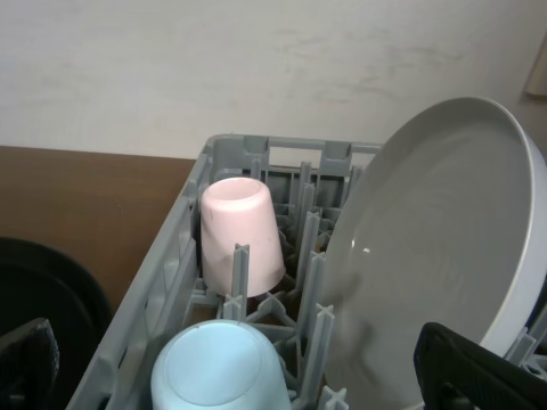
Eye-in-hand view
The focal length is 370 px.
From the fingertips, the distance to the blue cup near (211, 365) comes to 8 centimetres.
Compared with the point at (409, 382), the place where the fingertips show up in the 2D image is higher.
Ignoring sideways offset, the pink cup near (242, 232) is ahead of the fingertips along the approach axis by 18 centimetres.
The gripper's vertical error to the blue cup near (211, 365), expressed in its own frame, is 6 centimetres down.
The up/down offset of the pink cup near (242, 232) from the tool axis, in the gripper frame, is 7 centimetres down.
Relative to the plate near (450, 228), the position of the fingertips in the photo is lower.
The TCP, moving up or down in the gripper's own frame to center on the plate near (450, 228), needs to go 3 centimetres down.
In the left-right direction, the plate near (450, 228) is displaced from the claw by 12 centimetres right.
